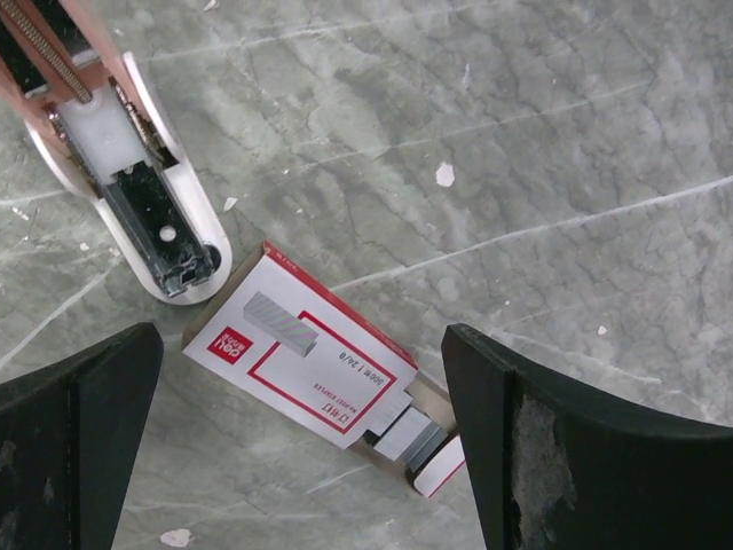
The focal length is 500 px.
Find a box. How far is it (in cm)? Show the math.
Position in the image: (277, 335)
Endpoints: (290, 418), (367, 320)
Span in pixels = √((367 - 290)² + (418 - 320)²) = 125 px
Actual span ≈ 4.0 cm
Depth = focal length · actual span / span in pixels = 500 · 4.0 / 125 = 16.0 cm
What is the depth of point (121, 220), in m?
0.12
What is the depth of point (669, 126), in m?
0.17
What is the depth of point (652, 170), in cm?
17.7
